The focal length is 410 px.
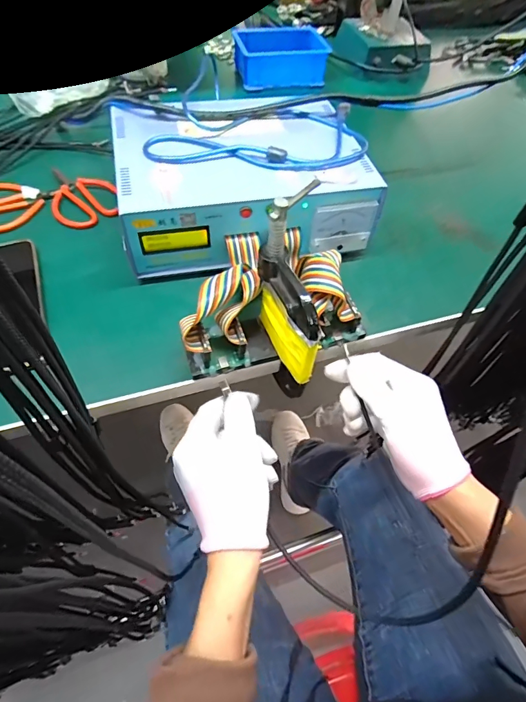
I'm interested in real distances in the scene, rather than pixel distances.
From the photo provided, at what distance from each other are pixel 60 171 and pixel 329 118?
0.34m

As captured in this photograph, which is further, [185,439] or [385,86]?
[385,86]

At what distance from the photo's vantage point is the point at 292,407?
1211 millimetres

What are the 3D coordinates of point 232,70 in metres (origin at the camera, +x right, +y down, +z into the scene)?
(-0.056, -0.510, 0.737)

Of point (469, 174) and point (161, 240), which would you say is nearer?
point (161, 240)

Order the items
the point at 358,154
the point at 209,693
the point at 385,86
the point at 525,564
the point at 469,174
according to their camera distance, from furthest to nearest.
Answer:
the point at 385,86
the point at 469,174
the point at 358,154
the point at 525,564
the point at 209,693

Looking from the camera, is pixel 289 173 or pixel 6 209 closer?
pixel 289 173

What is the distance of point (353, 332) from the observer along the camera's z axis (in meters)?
0.39

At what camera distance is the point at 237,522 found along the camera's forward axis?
294mm

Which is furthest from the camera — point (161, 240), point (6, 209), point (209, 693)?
point (6, 209)

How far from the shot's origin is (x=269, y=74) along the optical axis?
680 mm

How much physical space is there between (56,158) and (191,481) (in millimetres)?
467

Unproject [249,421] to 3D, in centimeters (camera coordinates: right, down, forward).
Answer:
(-1.1, 5.8, 33.4)

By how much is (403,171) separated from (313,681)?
68.5cm

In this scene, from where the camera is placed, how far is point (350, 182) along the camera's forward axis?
388 mm

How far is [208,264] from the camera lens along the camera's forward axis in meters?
0.43

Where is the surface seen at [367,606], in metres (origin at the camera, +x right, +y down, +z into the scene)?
(0.124, 0.301, 0.480)

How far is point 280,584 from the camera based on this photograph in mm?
806

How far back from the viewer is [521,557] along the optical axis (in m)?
0.31

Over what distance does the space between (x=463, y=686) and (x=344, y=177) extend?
501mm

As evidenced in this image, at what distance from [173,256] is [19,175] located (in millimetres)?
271

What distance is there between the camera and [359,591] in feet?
1.64

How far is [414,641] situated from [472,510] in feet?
0.70
